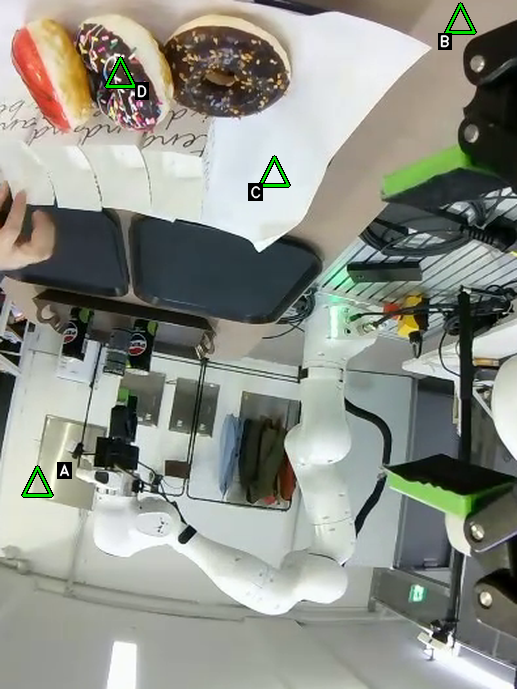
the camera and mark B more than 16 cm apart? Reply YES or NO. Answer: YES
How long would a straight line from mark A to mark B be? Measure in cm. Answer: Best guess: 417.0 cm.
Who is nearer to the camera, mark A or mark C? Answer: Mark C sits closer.
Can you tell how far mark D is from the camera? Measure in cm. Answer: Somewhere near 26.1 cm.
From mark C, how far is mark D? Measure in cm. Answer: About 19.4 cm.
